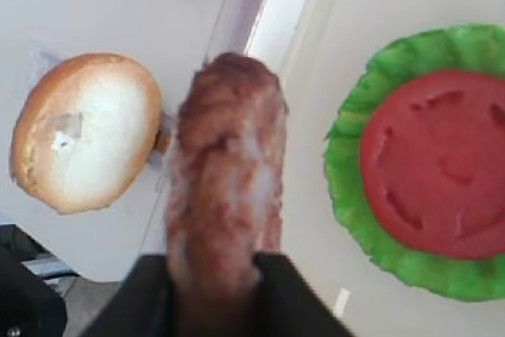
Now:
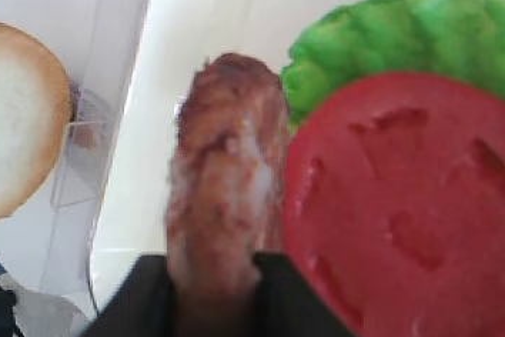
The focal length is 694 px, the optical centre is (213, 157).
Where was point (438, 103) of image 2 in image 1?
[469, 87]
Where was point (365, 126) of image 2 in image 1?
[421, 105]
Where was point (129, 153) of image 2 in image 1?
hidden
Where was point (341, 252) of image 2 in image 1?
[406, 183]
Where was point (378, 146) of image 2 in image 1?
[431, 116]
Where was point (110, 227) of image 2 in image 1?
hidden
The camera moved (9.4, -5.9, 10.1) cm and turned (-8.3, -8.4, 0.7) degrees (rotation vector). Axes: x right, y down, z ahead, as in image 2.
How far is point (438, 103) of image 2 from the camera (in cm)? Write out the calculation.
Same point in image 1: (469, 87)
Lens distortion: small
Without the rotation = (469, 87) rotated by (8.3, 8.4, -0.7) degrees = (600, -30)
Shift in x = 600 − 438 = 162 px
Pixels from centre = 600 − 213 = 387 px
Depth = (focal length × move right − pixels from centre × move ahead) ÷ shift = (694 × 9.4 − 387 × 10.1) ÷ 162 = (6523.6 − 3908.7) ÷ 162 = 2614.9 ÷ 162 = 16.1 cm
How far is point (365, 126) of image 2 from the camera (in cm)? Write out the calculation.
Same point in image 1: (421, 105)
Lens distortion: small
Without the rotation = (421, 105) rotated by (8.3, 8.4, -0.7) degrees = (543, -8)
Shift in x = 543 − 365 = 178 px
Pixels from centre = 543 − 213 = 330 px
Depth = (focal length × move right − pixels from centre × move ahead) ÷ shift = (694 × 9.4 − 330 × 10.1) ÷ 178 = (6523.6 − 3333) ÷ 178 = 3190.6 ÷ 178 = 17.9 cm
